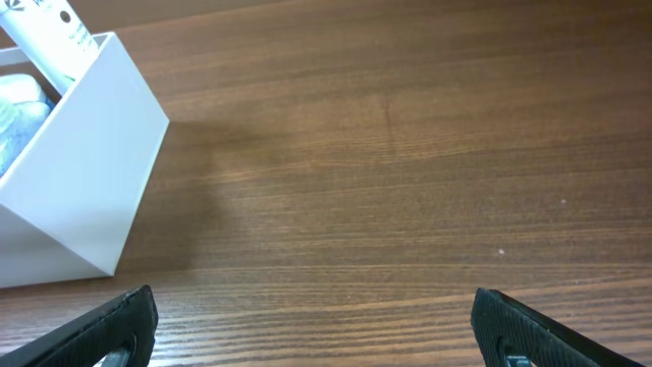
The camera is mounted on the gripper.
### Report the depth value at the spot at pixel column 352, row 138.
31 cm

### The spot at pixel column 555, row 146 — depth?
28 cm

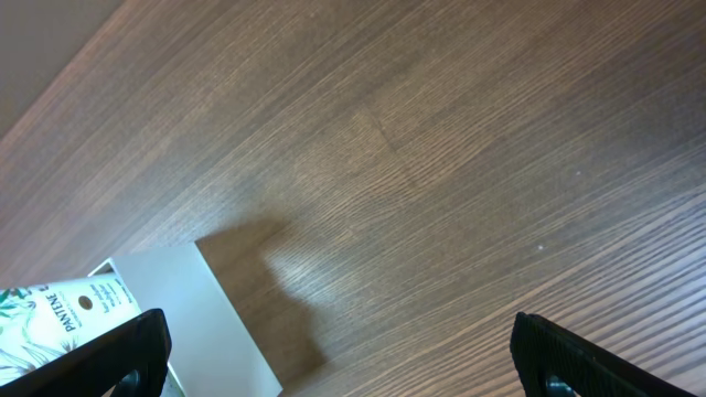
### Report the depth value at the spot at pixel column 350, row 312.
34 cm

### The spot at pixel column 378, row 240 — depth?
34 cm

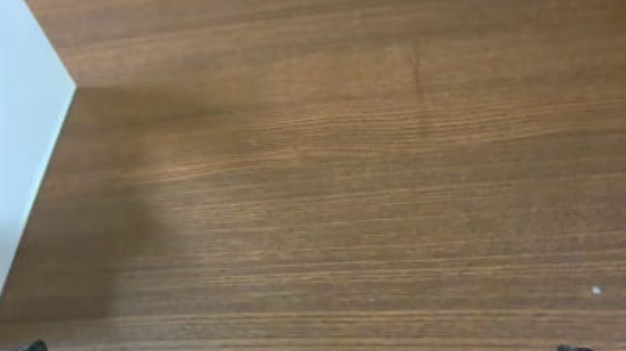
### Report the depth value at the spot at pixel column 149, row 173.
30 cm

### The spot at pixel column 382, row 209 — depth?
27 cm

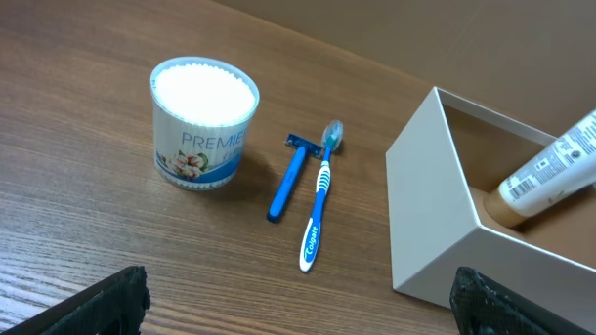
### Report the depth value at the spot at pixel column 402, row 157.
35 cm

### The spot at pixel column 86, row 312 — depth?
7 cm

